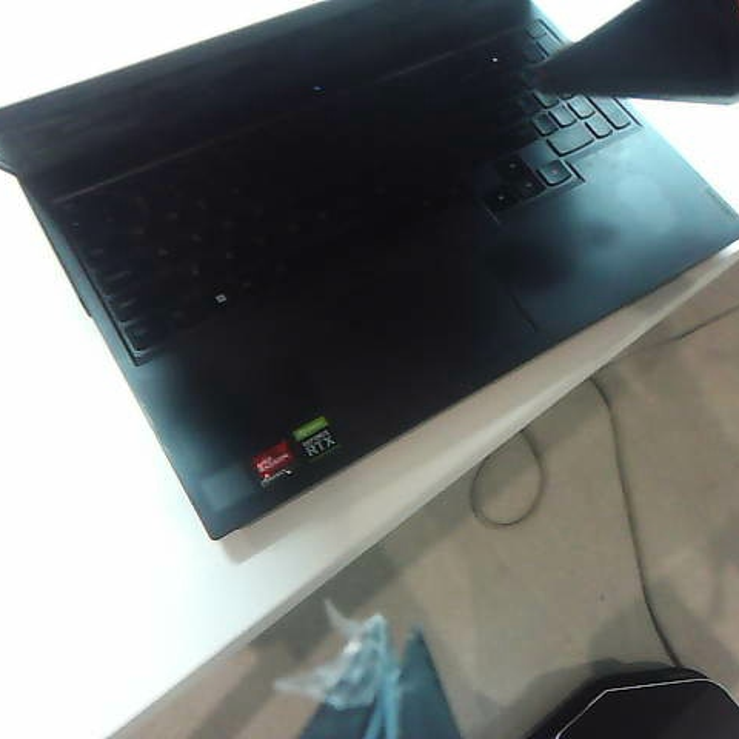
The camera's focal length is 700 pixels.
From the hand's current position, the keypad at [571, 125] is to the right.
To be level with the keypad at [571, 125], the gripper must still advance 0.415 m.
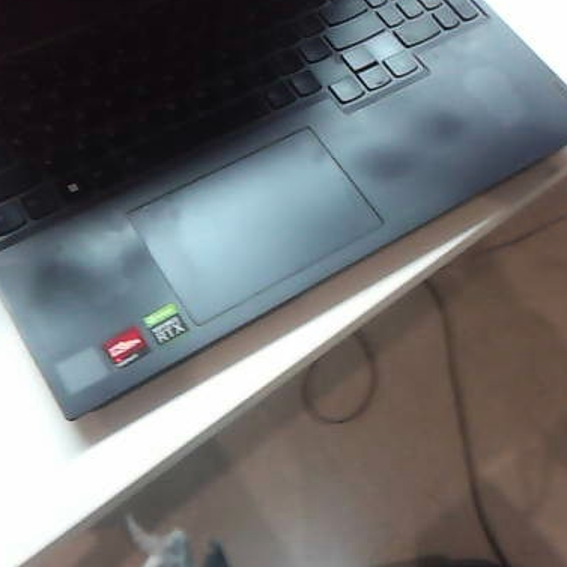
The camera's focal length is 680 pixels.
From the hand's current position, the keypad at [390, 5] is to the right.
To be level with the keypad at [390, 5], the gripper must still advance 0.419 m.
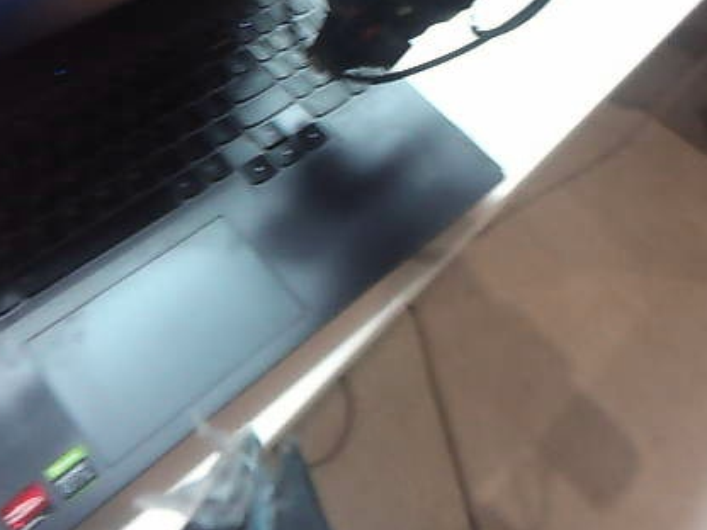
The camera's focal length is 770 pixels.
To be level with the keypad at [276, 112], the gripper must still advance 0.374 m.
